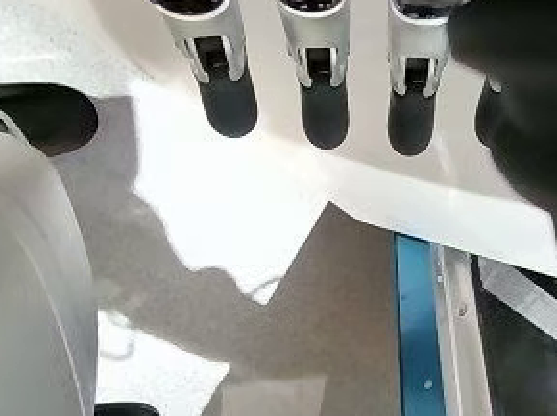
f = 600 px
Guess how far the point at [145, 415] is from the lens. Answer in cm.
71 cm
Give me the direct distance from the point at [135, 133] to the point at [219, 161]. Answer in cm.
9 cm
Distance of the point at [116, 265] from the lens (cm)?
68 cm
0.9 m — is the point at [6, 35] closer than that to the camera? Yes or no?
yes
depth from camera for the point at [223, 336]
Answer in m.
0.72 m
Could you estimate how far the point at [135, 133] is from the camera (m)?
0.65 m
